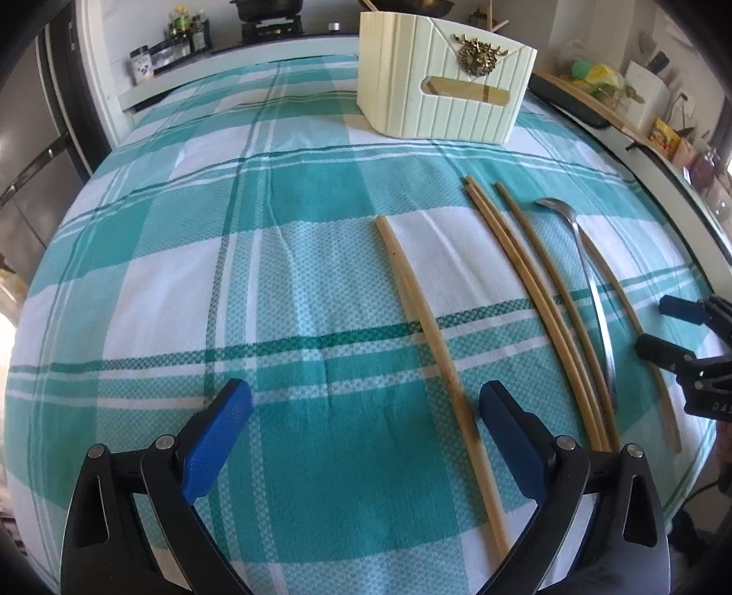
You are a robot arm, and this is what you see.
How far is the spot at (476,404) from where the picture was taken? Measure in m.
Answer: 0.112
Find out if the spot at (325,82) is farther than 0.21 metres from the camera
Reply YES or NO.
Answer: YES.
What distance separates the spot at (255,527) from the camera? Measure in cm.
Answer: 8.0
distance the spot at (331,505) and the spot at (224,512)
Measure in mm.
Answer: 45
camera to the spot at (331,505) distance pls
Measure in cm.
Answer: 8.9
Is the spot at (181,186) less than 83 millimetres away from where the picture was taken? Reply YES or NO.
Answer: NO.
